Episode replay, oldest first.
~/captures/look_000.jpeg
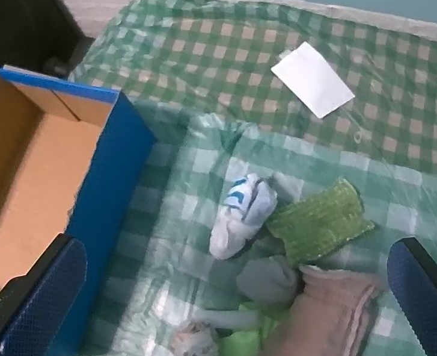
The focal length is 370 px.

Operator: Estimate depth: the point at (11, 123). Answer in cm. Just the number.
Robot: 48.8
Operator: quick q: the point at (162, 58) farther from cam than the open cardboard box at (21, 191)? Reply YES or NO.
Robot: YES
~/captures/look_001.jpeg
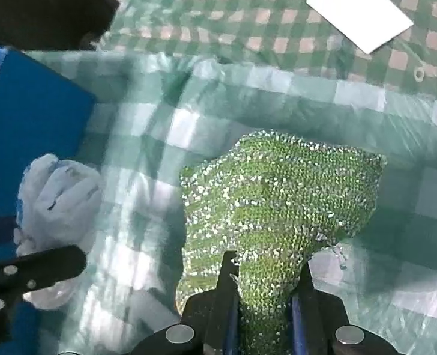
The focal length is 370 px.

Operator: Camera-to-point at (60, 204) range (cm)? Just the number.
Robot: 17.7
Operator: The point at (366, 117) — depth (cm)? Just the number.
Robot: 22.9
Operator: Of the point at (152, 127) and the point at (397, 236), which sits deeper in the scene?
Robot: point at (152, 127)
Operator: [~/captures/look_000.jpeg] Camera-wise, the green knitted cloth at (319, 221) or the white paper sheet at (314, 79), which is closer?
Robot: green knitted cloth
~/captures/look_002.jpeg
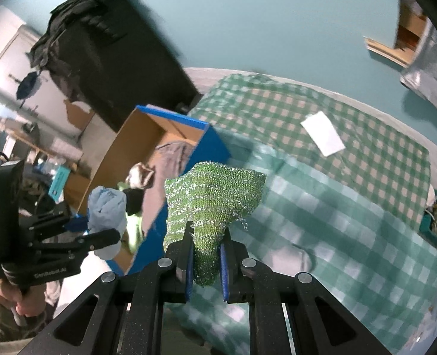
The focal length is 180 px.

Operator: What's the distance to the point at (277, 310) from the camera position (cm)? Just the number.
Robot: 4.7
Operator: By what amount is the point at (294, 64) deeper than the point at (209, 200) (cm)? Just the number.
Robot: 52.1
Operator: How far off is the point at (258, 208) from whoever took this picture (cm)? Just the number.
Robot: 32.3
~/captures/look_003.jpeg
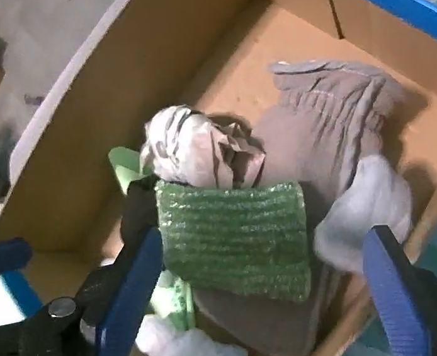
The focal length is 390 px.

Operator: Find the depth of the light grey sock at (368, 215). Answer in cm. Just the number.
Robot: 19.6
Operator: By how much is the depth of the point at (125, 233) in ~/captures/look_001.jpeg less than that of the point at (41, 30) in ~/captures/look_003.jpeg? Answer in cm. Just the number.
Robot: 126.7
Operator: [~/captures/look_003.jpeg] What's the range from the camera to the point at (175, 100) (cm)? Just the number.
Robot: 33.7
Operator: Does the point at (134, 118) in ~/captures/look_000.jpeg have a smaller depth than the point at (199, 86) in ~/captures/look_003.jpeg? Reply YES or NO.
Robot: NO
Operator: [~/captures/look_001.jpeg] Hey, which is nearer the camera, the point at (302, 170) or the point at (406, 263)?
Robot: point at (302, 170)
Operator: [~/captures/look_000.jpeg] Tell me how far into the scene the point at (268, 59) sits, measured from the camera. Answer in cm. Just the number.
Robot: 88.3
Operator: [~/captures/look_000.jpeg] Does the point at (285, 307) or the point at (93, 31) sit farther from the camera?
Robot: point at (93, 31)
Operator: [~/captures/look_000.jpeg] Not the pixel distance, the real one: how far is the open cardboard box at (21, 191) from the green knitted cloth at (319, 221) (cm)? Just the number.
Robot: 40.6
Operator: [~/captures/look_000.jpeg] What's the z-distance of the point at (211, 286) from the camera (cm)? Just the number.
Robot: 40.0
